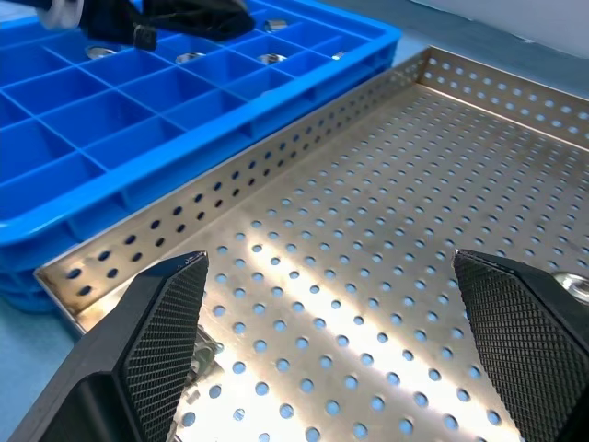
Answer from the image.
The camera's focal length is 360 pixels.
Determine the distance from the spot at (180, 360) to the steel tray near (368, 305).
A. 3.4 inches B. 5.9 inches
B
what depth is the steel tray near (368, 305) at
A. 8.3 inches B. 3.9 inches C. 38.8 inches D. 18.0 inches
A
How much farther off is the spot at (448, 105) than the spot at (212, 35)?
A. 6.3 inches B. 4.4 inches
B
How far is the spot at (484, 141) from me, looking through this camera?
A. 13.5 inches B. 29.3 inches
A
